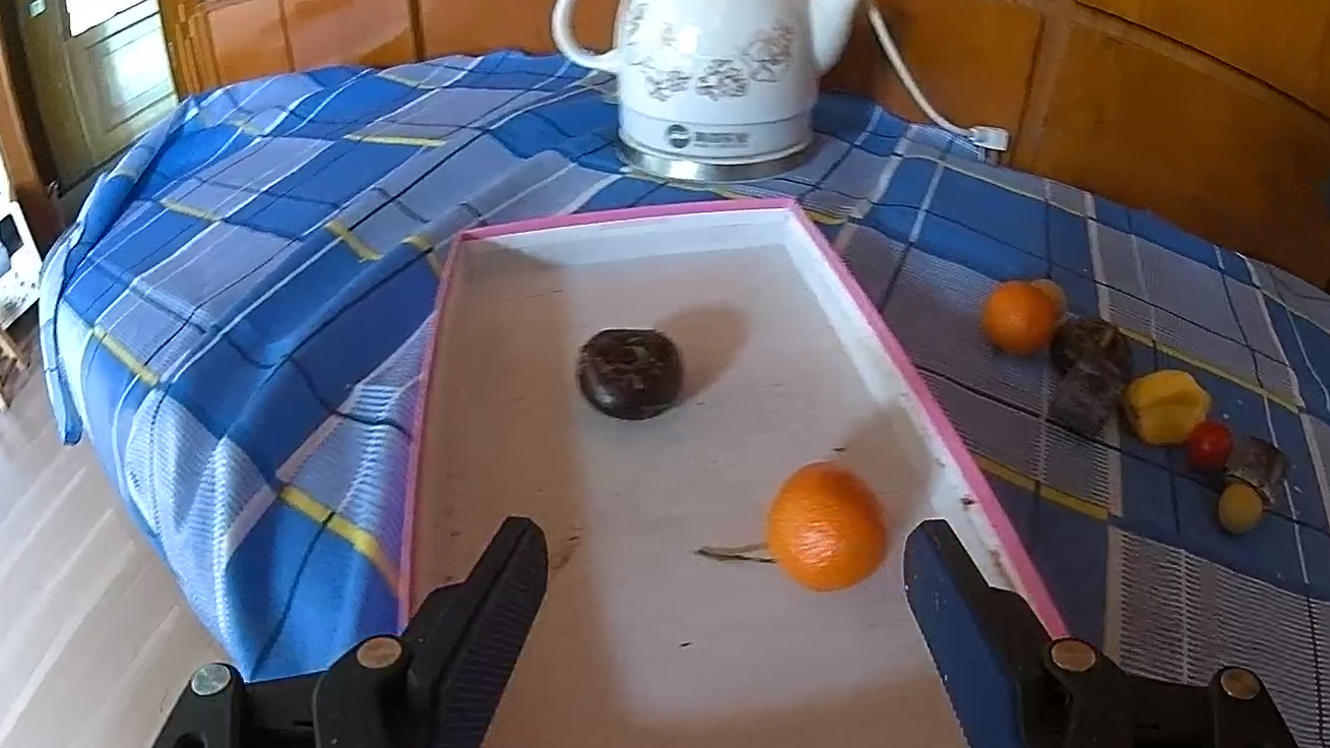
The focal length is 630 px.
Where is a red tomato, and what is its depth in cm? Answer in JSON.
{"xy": [1211, 442], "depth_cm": 24.0}
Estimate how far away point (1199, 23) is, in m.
0.36
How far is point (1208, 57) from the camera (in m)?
0.37
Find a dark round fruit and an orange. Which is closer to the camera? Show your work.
Dark round fruit: pixel (629, 373), depth: about 23.7 cm
Orange: pixel (827, 530), depth: about 17.6 cm
Comparison: 17.6 < 23.7
Closer: orange
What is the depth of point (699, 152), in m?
0.41
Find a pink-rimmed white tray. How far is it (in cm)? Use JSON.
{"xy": [697, 718], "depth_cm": 16.3}
